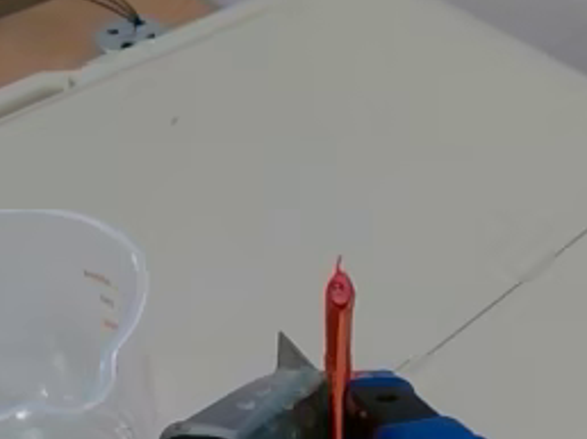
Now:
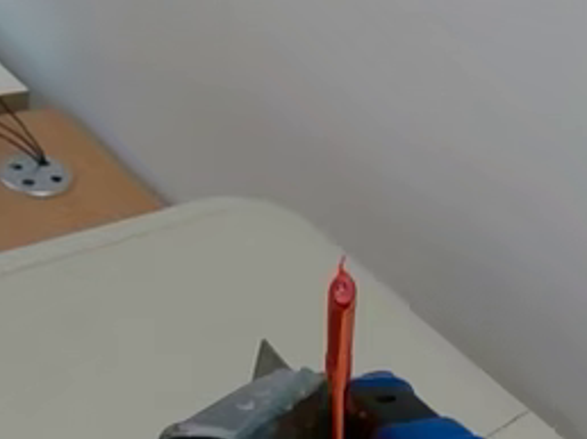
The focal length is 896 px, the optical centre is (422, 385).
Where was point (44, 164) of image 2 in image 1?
[139, 24]
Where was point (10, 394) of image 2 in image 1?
[113, 200]
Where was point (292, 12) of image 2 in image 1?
out of view
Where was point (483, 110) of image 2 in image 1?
out of view
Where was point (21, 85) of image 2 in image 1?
out of view
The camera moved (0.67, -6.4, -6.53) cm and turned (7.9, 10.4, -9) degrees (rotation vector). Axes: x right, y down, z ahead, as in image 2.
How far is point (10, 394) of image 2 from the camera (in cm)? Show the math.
Same point in image 1: (113, 200)
Lens distortion: small
Corrected for the turn = (113, 200) rotated by (-7.9, -10.4, 9) degrees = (-47, 255)
Shift in y = 255 − 394 = -139 px
Pixels from centre = 255 − 385 = -130 px
Depth = (focal length × move down − pixels from centre × move ahead) / shift = (896 × (-6.4) − (-130) × (-6.53)) / (-139) = (-5734.4 − 848.9) / (-139) = -6583.3 / (-139) = 47.4 cm
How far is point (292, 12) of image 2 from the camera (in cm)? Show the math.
Same point in image 1: out of view, so can't triangulate
Estimated depth ≈ 76.9 cm
